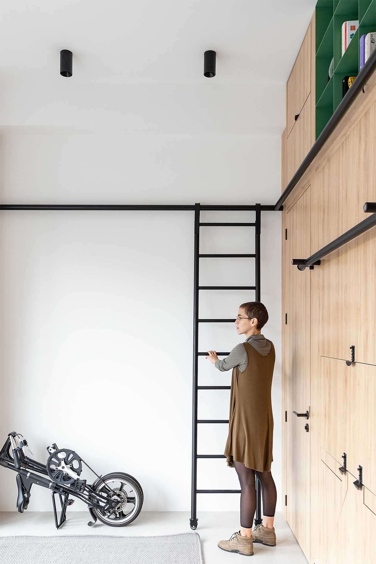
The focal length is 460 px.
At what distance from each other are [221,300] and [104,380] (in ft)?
3.54

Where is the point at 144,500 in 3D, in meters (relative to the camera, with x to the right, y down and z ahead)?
(-0.32, 1.62, 3.44)

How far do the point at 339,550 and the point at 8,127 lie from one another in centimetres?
345

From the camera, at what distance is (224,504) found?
3441mm

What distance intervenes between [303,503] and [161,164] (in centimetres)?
258

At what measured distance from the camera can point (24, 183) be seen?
366cm

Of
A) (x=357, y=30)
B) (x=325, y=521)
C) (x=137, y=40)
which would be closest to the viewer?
(x=357, y=30)

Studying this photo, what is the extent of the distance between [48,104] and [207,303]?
6.27ft

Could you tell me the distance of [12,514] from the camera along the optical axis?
342cm

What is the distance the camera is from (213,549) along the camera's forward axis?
2893mm

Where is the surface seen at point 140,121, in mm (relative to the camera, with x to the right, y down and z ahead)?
(-357, -1216, 3514)

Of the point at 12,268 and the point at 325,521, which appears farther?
the point at 12,268

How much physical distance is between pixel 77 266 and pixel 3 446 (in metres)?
1.37

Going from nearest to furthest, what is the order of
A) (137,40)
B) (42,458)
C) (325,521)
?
(325,521)
(137,40)
(42,458)

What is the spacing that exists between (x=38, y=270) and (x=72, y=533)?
6.15ft

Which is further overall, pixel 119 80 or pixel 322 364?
pixel 119 80

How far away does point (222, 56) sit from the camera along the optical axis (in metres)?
3.14

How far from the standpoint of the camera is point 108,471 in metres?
3.47

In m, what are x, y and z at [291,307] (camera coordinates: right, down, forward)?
(0.73, 0.18, 3.26)

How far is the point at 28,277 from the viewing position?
361cm

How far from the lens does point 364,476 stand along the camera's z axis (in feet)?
5.93

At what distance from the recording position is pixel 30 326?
11.7 ft

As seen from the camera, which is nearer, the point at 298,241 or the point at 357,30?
the point at 357,30
